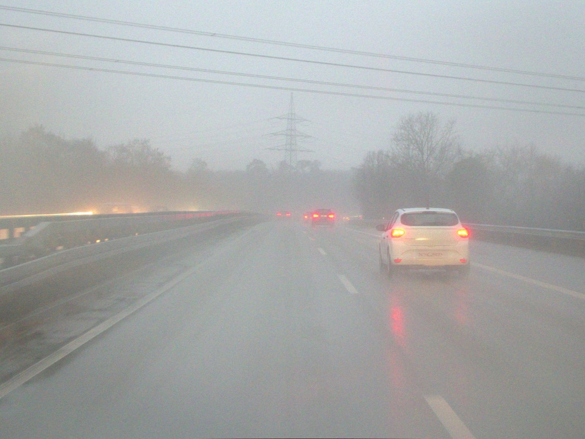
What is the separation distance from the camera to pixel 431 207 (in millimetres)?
25281

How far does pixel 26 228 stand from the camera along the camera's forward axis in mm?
21383

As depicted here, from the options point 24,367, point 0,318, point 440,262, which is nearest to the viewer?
point 24,367

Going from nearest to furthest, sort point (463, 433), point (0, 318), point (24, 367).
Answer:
point (463, 433) → point (24, 367) → point (0, 318)

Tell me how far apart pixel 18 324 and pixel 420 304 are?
11669mm

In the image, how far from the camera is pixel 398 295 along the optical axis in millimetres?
25138

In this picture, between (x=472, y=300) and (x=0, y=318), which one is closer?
(x=0, y=318)

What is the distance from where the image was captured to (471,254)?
25033 millimetres

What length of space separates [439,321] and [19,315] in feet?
38.0

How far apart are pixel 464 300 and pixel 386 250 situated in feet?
6.08

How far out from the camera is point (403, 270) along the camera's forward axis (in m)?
25.1

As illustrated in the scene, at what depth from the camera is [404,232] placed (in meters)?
25.4

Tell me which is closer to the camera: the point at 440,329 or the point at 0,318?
the point at 0,318

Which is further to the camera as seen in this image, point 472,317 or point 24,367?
point 472,317

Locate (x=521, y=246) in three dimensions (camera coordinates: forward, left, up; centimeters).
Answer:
(2507, -459, -54)

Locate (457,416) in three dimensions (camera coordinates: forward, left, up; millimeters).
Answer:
(9189, -1208, -1434)

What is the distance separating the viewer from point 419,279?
985 inches

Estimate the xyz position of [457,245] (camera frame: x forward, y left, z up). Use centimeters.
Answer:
(2506, -331, -52)

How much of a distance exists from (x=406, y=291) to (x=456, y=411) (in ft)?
51.9

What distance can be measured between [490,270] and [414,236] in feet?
5.46

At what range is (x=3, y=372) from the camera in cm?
1155

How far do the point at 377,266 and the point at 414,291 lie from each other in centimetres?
88

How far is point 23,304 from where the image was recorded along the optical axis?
53.4ft
